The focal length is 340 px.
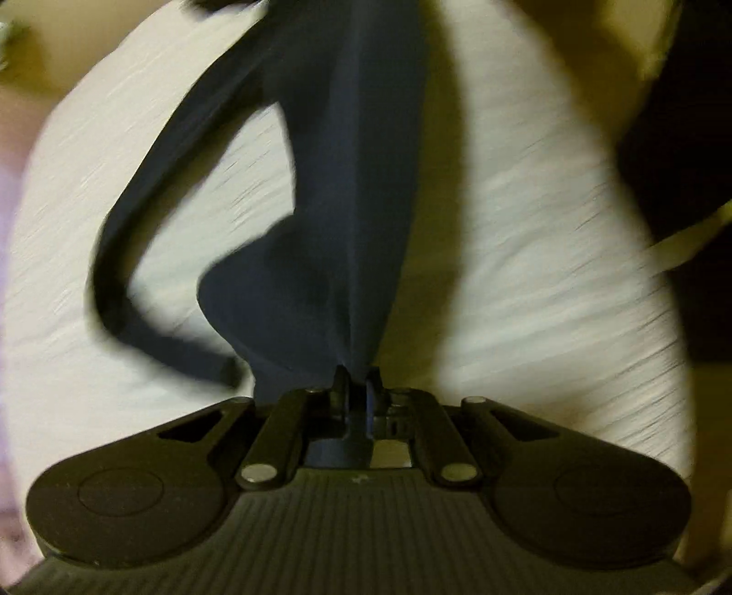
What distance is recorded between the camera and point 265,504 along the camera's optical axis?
5.4 cm

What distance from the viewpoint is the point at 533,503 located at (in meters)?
0.050

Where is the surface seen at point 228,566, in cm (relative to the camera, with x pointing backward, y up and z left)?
(-3.8, -4.2, 2.1)

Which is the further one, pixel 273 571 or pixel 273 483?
pixel 273 483

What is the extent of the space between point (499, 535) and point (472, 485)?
1.4cm

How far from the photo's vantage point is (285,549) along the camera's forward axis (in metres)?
0.044

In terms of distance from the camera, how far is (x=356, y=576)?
0.128 ft

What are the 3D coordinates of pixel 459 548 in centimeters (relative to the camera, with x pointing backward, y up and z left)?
(-4.4, -4.2, -1.6)

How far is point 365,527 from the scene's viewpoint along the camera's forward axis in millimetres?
50

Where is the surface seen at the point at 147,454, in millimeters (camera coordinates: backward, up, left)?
(-61, -36, 49)

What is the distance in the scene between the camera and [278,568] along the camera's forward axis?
39mm

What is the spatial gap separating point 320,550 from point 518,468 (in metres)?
0.043

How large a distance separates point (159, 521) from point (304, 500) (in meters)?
0.029

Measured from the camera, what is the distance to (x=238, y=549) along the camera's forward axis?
4.2 centimetres

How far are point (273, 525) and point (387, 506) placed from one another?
0.84 inches

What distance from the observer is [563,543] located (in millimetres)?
38

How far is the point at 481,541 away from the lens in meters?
0.044

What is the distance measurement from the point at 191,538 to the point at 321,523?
0.078 feet

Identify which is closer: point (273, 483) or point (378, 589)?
point (378, 589)
